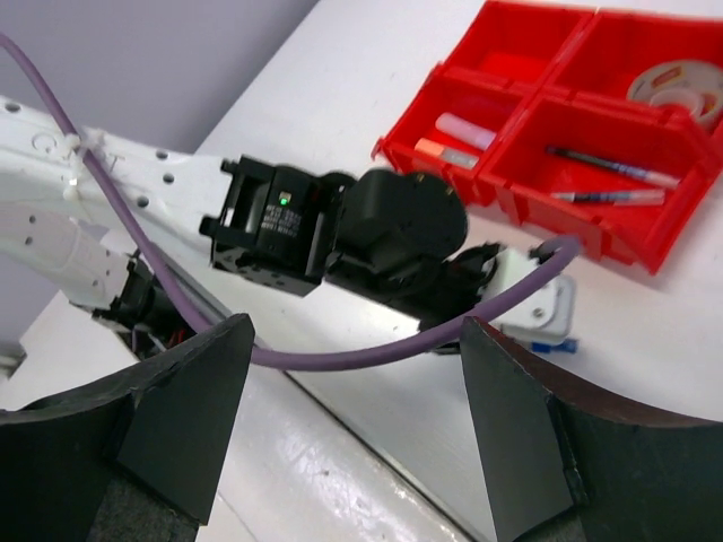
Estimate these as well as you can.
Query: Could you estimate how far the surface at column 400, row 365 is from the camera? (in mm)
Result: 480 mm.
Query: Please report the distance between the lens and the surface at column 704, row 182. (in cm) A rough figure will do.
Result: 40 cm.
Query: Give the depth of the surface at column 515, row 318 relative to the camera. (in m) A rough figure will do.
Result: 0.28 m.
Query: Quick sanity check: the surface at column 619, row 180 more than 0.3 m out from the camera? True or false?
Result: True.
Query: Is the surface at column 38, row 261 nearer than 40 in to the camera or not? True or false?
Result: True.
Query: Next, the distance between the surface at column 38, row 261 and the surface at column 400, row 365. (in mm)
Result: 373 mm.
